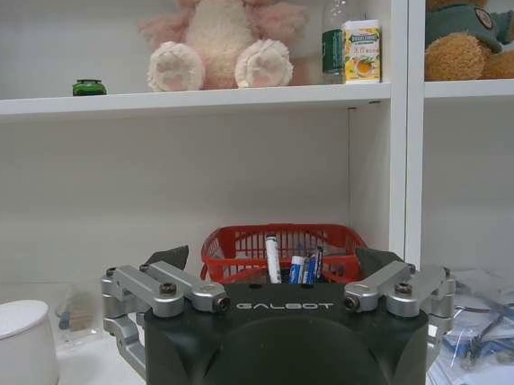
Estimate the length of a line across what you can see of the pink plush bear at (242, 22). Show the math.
Actual span ≈ 23.5 cm
Opposite edges: (146, 22), (305, 22)
Apparent span = 305 − 146 = 159 px
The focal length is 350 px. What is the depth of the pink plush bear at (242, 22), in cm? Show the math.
Depth = focal length × actual span ÷ apparent span = 350 × 23.5 ÷ 159 = 51.7 cm
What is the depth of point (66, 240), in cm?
70.5
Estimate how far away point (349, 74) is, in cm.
43.6
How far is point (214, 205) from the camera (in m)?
0.677
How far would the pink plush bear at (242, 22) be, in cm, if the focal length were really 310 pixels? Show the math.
Depth = focal length × actual span ÷ apparent span = 310 × 23.5 ÷ 159 = 45.8 cm
